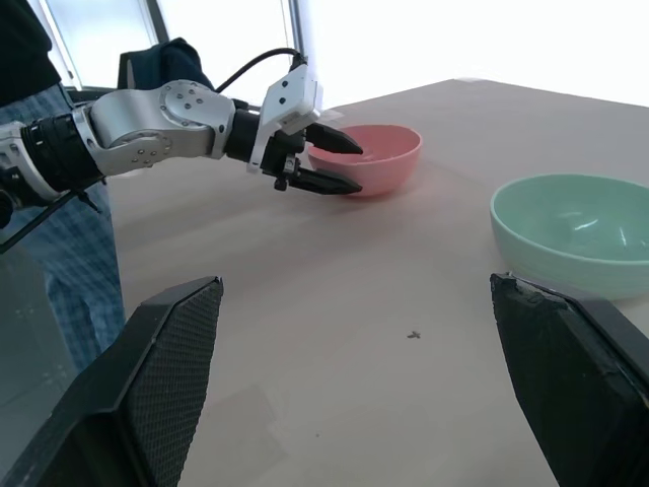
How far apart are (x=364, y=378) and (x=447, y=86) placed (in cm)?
74.3

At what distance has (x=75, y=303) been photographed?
0.862 metres

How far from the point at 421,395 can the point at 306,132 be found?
0.265 metres

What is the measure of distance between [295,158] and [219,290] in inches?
11.50

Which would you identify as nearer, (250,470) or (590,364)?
(590,364)

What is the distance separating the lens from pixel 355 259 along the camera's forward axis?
0.352 m

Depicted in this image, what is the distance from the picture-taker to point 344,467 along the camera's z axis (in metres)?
0.203

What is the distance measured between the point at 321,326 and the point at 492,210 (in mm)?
149

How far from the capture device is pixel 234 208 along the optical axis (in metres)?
0.458

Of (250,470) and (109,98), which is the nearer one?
(250,470)

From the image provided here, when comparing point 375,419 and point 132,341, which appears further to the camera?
point 375,419

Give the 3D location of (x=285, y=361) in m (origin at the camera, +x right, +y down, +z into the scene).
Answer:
(-0.022, 0.077, 0.264)

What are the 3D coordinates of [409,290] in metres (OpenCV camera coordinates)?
(0.070, 0.035, 0.309)

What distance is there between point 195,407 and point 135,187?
0.547 metres

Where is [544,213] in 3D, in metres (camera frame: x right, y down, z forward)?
(0.186, -0.026, 0.329)

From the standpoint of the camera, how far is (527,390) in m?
0.083

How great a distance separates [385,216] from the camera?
407 mm

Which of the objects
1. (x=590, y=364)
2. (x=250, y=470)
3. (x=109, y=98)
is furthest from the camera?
(x=109, y=98)

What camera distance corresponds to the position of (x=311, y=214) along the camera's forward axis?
428 millimetres

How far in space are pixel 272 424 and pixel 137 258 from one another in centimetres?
24.3

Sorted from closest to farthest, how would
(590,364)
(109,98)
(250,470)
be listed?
(590,364)
(250,470)
(109,98)

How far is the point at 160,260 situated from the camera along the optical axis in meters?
0.388

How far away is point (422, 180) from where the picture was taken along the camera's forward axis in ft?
1.527
